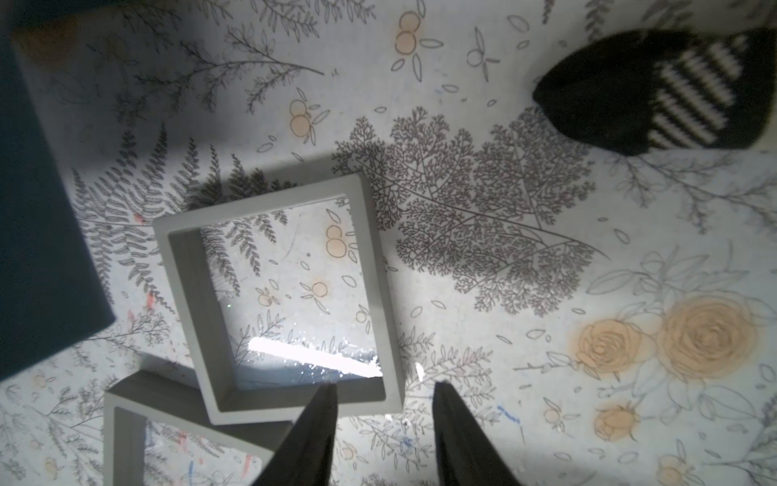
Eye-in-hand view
the grey box near column 368, row 395 L-R distance from jaws: Left by 1 cm.
forward end effector travel left to the grey box near column 368, row 395: 3 cm.
